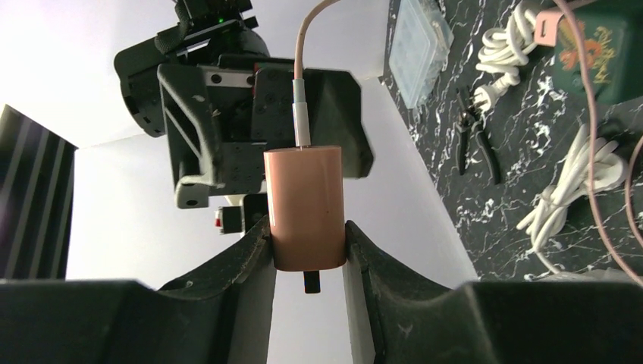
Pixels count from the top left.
The picture puts the plug at x=305, y=208 at a depth of eleven centimetres.
Relative to the camera, point x=41, y=111 sits at a depth of eighty-seven centimetres.
The estimated depth of point x=70, y=85 from the camera is eighty-two centimetres.
Looking at point x=370, y=178 and point x=438, y=113, the camera sits closer to point x=438, y=113.
In the real scene, point x=168, y=181 and the plug at x=305, y=208 are separated by eighty-nine centimetres, point to point.
